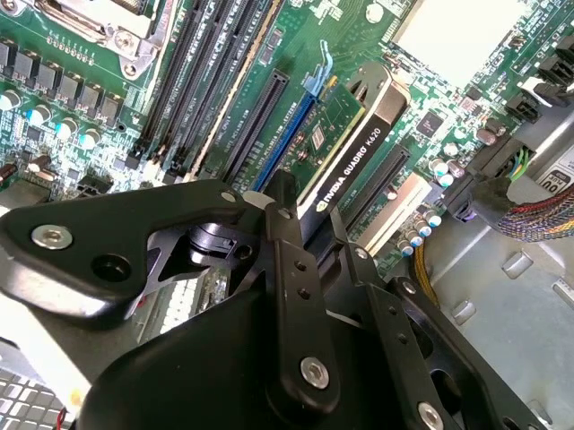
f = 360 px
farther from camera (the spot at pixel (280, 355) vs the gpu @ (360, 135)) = gpu @ (360, 135)
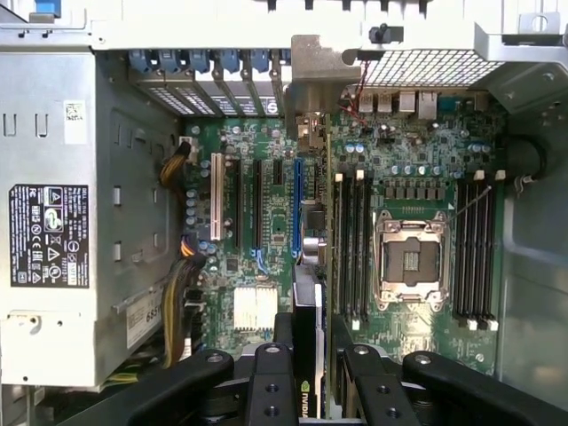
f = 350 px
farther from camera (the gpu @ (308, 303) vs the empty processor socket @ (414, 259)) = empty processor socket
